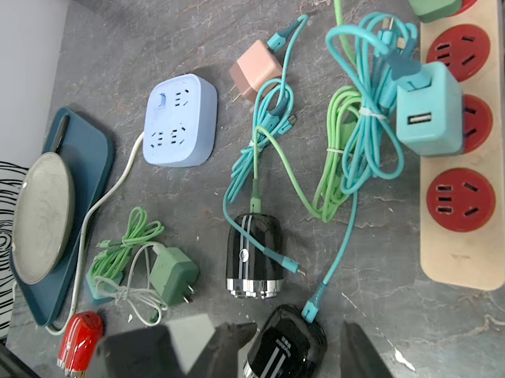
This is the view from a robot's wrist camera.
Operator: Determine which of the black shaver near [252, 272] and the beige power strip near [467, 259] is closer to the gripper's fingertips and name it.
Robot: the beige power strip
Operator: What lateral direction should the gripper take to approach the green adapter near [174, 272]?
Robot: left
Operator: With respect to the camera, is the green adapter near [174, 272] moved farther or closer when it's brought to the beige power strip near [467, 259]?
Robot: closer
